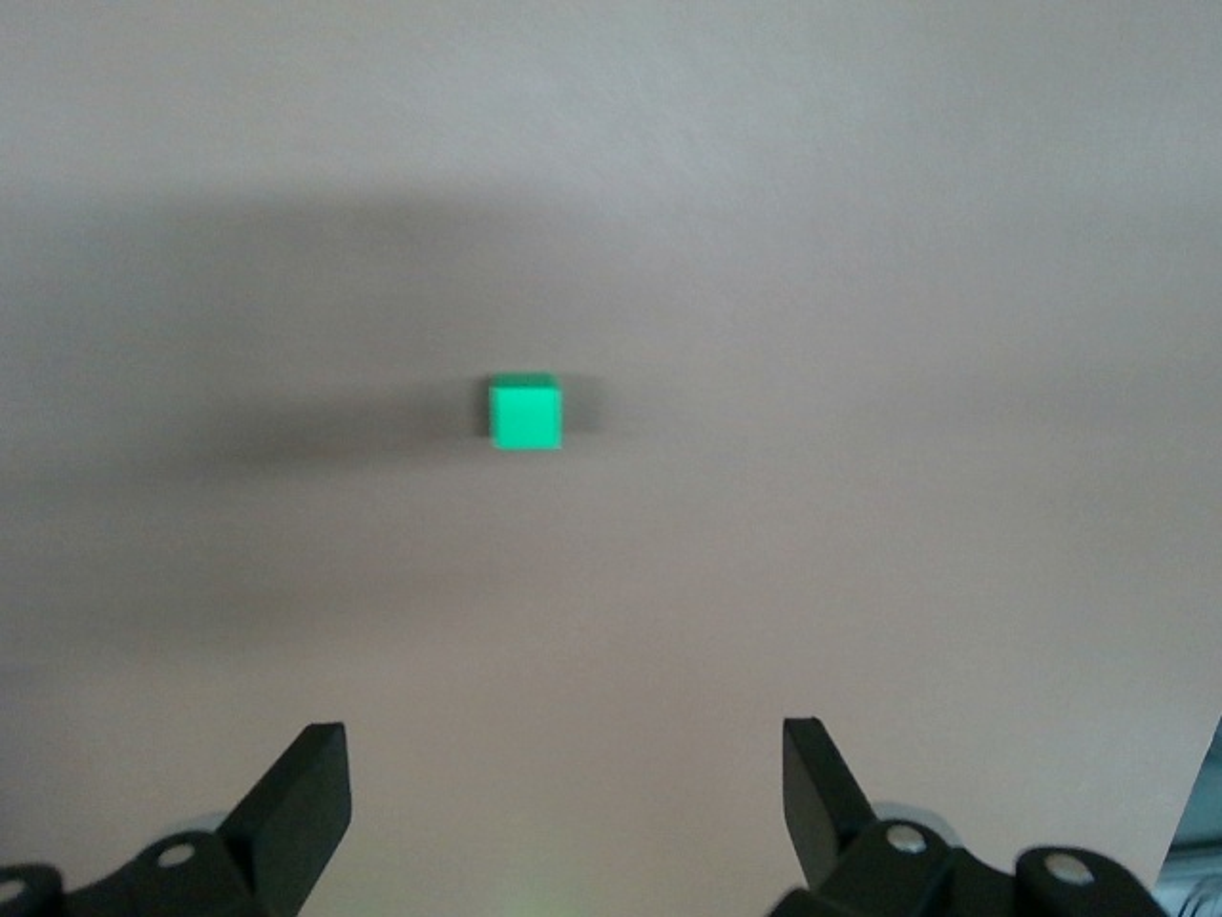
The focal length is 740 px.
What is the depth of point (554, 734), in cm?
53.8
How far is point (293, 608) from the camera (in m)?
0.474
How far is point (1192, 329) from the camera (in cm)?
48.7
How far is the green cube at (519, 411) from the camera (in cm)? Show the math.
Real span ≈ 3.8 cm
Edge pixels: (491, 411), (560, 411)
Span in the image = 560 - 491 = 69 px
Depth = focal length * real span / span in the image = 740 * 3.8 / 69 = 40.8 cm
